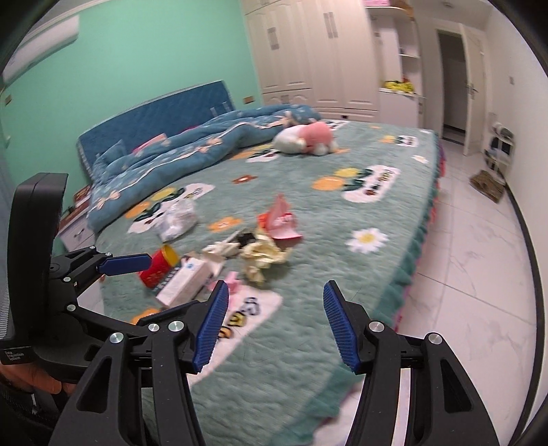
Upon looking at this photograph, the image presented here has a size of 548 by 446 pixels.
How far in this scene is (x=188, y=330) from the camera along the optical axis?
0.245 ft

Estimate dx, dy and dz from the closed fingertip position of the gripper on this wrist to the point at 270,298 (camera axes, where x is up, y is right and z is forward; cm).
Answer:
(-6.4, -0.5, 18.3)

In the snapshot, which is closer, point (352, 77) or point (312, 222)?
point (312, 222)

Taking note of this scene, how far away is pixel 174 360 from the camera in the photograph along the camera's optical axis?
0.188ft

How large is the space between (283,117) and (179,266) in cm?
113.9

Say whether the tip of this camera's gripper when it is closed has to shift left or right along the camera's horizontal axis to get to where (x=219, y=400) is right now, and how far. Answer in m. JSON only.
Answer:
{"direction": "left", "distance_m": 0.067}

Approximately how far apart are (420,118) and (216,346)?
100.05 inches

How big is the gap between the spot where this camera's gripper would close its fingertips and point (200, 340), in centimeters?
6.4

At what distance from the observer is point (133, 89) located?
1368 millimetres

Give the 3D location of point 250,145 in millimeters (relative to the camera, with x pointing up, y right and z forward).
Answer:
(488, -132, 1120)

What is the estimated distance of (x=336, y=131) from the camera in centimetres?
108.4

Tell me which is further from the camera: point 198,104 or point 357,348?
point 198,104

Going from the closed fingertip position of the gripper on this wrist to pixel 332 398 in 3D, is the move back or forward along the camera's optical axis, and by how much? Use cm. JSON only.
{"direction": "forward", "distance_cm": 4.6}

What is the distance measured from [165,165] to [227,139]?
339mm

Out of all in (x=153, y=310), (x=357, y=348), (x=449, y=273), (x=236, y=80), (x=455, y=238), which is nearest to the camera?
(x=357, y=348)

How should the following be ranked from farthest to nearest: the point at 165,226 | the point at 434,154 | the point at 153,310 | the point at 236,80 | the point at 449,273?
the point at 236,80
the point at 449,273
the point at 434,154
the point at 165,226
the point at 153,310

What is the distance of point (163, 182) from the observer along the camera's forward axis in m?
0.835

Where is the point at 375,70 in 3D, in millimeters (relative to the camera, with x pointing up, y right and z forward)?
(1586, 998, 1433)

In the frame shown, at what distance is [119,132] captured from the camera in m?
1.413

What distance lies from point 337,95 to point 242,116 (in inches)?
45.89

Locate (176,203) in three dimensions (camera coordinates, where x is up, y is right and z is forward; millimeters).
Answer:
(81, -269, 541)

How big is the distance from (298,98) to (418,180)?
2286mm

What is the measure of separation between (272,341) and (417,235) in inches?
13.45

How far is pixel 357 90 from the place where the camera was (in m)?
1.702

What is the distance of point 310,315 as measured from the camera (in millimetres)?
269

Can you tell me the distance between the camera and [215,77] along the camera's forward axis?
6.422 feet

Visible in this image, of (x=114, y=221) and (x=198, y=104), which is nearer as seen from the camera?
(x=114, y=221)
